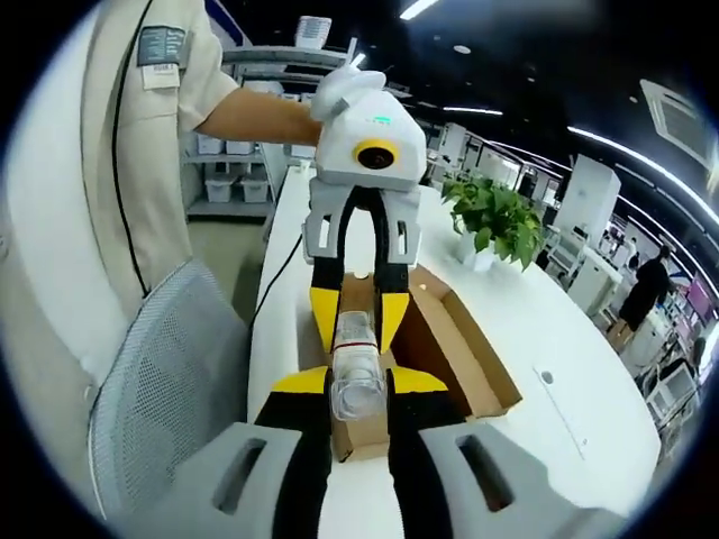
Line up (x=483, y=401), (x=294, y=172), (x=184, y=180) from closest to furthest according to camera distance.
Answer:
(x=483, y=401), (x=294, y=172), (x=184, y=180)

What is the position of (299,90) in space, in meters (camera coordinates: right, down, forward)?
(-1.004, -2.902, 3.039)

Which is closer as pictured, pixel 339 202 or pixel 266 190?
pixel 339 202

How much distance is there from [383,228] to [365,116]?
8.8cm

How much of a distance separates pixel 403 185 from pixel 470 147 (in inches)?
260.60

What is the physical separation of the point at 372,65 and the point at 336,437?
5497 mm

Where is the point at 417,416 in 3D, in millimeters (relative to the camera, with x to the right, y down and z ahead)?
(19, 49, 64)

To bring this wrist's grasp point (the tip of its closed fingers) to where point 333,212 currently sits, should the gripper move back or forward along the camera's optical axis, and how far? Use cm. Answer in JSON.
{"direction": "forward", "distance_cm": 4.4}

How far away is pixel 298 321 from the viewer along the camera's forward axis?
41.0cm

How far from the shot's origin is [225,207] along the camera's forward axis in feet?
7.28

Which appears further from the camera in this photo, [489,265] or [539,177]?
[539,177]

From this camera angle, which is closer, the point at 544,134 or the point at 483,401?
the point at 483,401

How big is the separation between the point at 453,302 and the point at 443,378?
23.8 centimetres

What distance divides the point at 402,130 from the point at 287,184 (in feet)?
3.67

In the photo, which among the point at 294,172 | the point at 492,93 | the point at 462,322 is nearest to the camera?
the point at 462,322

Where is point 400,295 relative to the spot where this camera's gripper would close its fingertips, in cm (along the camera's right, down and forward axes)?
(1.8, -3.3, 4.2)

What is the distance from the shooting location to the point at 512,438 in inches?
10.04

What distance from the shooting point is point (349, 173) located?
0.15 m

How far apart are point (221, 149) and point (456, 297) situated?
2457 mm

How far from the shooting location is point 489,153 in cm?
504.4

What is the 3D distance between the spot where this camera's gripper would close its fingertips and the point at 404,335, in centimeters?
27.6

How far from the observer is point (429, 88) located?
4057 millimetres

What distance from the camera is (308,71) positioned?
7.846 ft

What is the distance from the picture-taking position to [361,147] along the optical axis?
12.6 cm

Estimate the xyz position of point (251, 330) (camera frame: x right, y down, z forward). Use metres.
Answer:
(-0.193, 0.115, 0.376)

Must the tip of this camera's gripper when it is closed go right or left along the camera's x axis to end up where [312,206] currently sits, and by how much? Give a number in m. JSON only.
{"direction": "left", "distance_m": 0.047}

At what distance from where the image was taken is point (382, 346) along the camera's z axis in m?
0.17
